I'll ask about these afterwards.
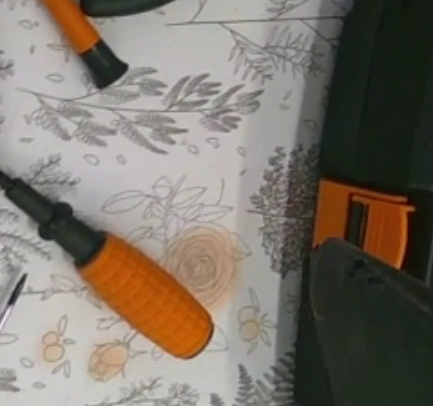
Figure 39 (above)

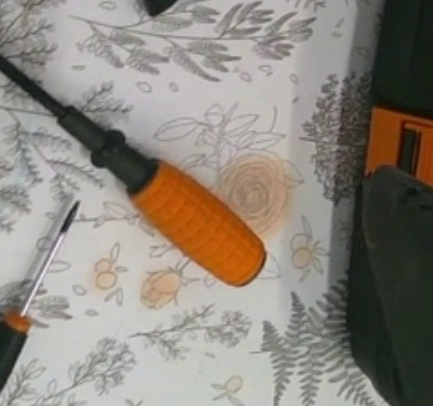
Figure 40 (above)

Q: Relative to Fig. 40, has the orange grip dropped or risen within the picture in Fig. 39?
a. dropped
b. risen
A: a
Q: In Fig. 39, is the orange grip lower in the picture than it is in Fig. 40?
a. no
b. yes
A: b
